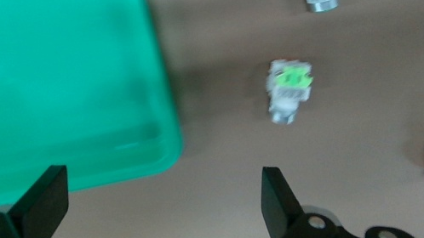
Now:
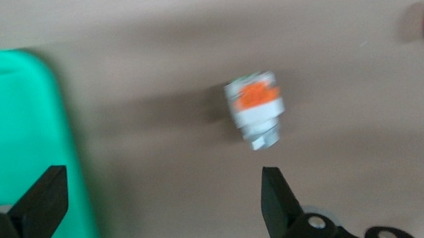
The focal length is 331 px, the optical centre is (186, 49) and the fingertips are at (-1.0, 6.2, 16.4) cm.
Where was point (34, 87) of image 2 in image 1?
out of view
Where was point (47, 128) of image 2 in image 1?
[129, 2]
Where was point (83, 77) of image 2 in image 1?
out of view
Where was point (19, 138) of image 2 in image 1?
[101, 13]
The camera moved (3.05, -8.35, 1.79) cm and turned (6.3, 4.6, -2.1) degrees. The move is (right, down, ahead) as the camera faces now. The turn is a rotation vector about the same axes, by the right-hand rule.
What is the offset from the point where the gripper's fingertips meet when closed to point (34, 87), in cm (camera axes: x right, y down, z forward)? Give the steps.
In image 1: out of view, so can't triangulate
Depth by eye ≈ 28.7 cm
Right of the camera = (x - centre x) × depth / focal length = (34 - 186) × 28.7 / 331 = -13.2 cm
Down from the camera = (y - centre y) × depth / focal length = (87 - 49) × 28.7 / 331 = 3.3 cm
From the fingertips = (right, down, depth) - fingertips = (-13.2, 3.3, 28.7) - (-1.0, 6.2, 16.4) = (-12.2, -2.9, 12.3) cm
Between the fingers? no
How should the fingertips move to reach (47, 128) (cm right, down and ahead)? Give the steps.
In image 1: (129, 2)
Lens distortion: small
Without the rotation = (129, 2) rotated by (-6.3, -4.6, 2.1) degrees = (103, 36)
Shift in y = 36 - 128 = -92 px
Pixels from centre = 36 - 49 = -13 px
Depth = (focal length × move down - pixels from centre × move ahead) / shift = (331 × (-8.35) - (-13) × 1.79) / (-92) = (-2763.85 - (-23.27)) / (-92) = -2740.58 / (-92) = 29.8 cm
Right of the camera = (x - centre x) × depth / focal length = (47 - 186) × 29.8 / 331 = -12.5 cm
Down from the camera = (y - centre y) × depth / focal length = (128 - 49) × 29.8 / 331 = 7.1 cm
From the fingertips = (right, down, depth) - fingertips = (-12.5, 7.1, 29.8) - (-1.0, 6.2, 16.4) = (-11.5, 0.9, 13.4) cm
Between the fingers? no
